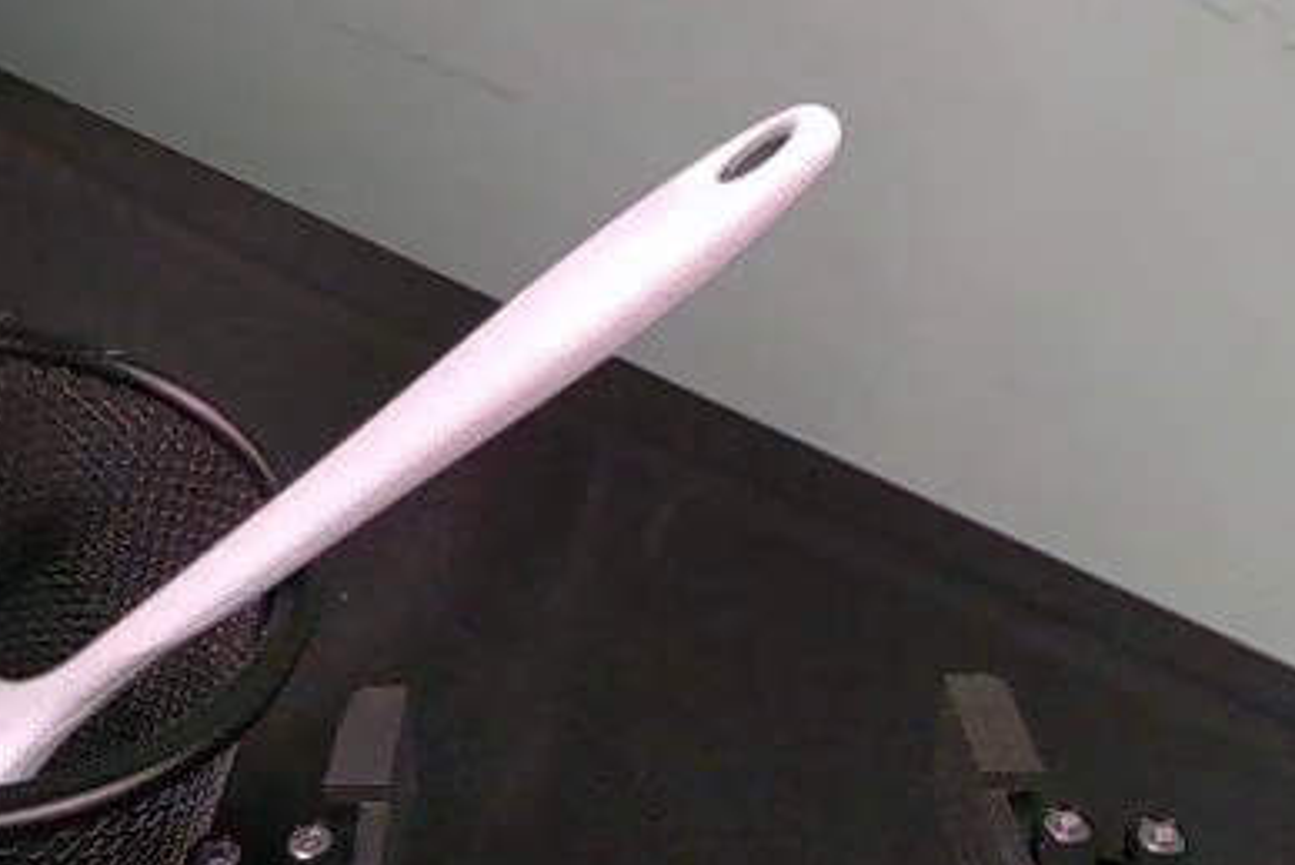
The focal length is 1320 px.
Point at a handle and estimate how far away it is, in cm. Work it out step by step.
Location: (702, 218)
Endpoints: (47, 712), (837, 119)
Span in the image = √((837 - 47)² + (712 - 119)²) = 988 px
Physical span ≈ 12.7 cm
Distance = focal length × physical span / span in the image = 1320 × 12.7 / 988 = 17.0 cm
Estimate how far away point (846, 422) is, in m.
0.776
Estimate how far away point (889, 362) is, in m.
0.752
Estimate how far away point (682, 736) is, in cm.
31.2
